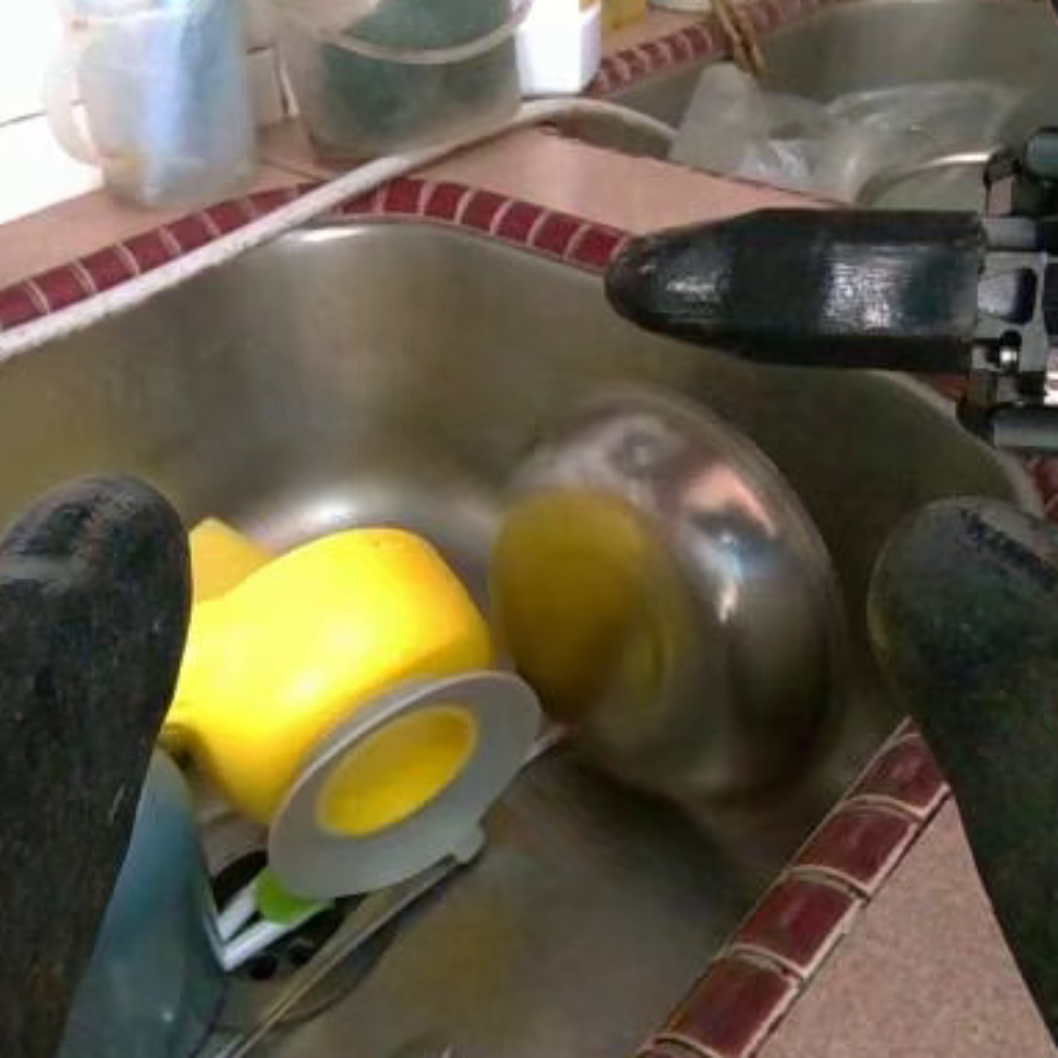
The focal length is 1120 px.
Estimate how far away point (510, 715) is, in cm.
36.0
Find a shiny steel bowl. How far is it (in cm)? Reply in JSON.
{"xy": [668, 594], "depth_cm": 31.2}
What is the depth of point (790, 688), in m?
0.31
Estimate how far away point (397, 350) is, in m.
0.47
